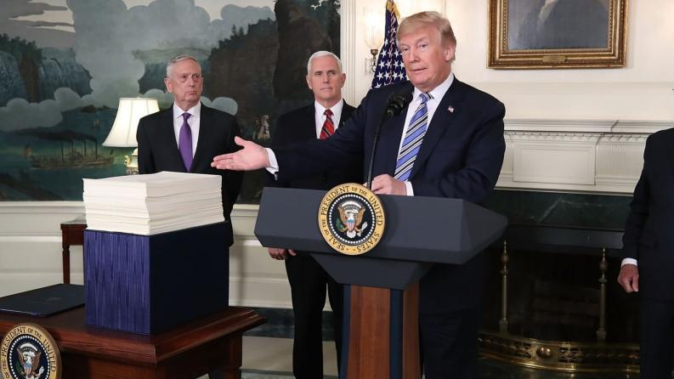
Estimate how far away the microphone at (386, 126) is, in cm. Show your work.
Edges: (390, 84), (370, 187)
Physical size across the view ≈ 31.6 cm
Size in the image = √((390 − 370)² + (187 − 84)²) = 105 px
Focal length ≈ 740 px
Distance from the camera = focal length × physical size / size in the image = 740 × 31.6 / 105 = 222.7 cm
